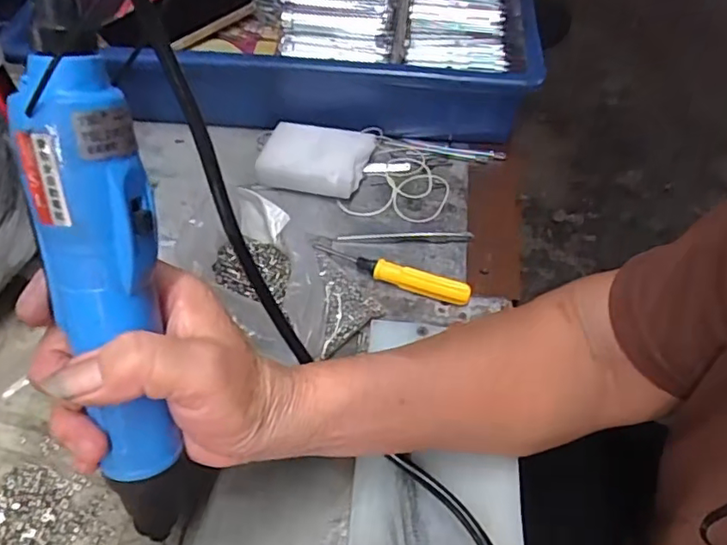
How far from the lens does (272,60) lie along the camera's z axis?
0.432m

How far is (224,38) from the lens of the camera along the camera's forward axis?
574mm

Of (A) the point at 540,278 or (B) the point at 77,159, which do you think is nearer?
(B) the point at 77,159

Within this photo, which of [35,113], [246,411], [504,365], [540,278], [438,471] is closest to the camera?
[35,113]

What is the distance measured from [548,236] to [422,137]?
0.781 m

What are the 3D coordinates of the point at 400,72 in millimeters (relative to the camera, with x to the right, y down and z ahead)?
(28, -151, 426)

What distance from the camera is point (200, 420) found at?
0.221 meters

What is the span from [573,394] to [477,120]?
0.261m

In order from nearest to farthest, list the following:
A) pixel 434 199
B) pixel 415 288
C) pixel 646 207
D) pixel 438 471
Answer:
pixel 438 471, pixel 415 288, pixel 434 199, pixel 646 207

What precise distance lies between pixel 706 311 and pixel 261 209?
0.947ft

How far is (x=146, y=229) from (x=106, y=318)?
0.115 ft

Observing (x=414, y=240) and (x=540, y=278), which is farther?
(x=540, y=278)

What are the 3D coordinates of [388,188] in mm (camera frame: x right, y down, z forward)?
(21, -68, 459)

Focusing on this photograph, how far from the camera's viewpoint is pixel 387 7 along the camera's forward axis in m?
0.515

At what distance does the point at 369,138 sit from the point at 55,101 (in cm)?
30.5

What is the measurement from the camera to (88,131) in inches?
7.09

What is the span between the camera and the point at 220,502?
31.9 cm

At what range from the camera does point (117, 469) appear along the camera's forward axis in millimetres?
237

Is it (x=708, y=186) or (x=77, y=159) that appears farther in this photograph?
(x=708, y=186)

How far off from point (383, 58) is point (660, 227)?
3.132 feet

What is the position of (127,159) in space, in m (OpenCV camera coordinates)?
(-0.078, -0.038, 0.192)

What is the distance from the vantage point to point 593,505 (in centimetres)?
40.1

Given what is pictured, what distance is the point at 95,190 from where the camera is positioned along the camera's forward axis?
0.189 metres
